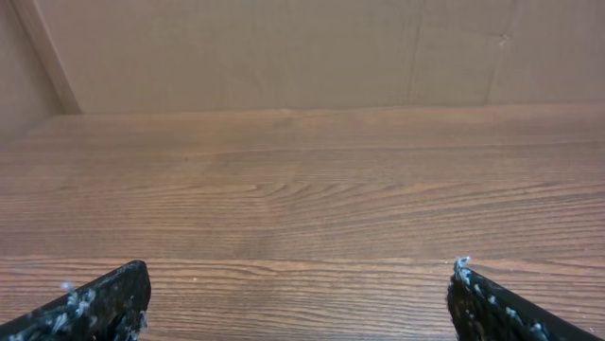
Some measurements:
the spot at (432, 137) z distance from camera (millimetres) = 488
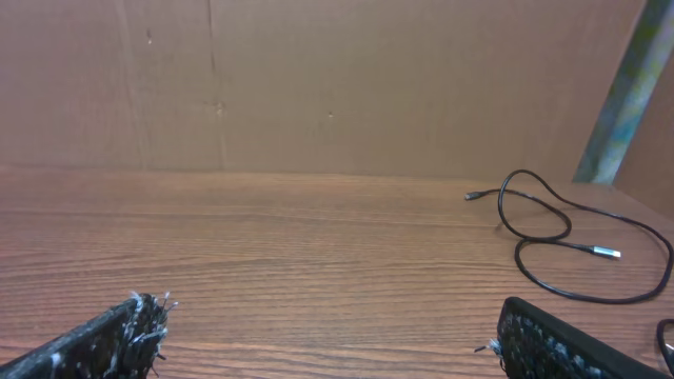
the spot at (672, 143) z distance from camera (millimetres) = 542
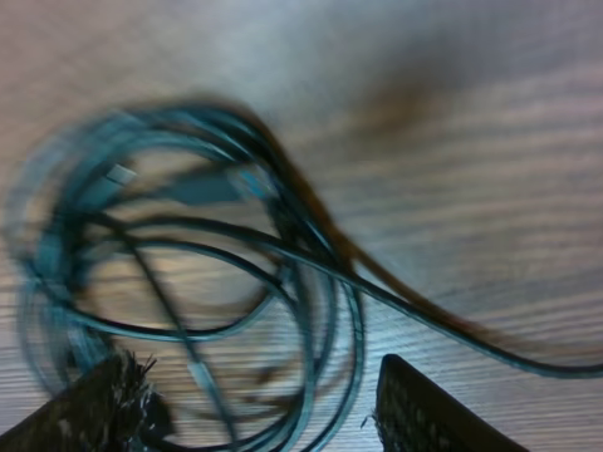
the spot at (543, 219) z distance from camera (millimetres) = 145
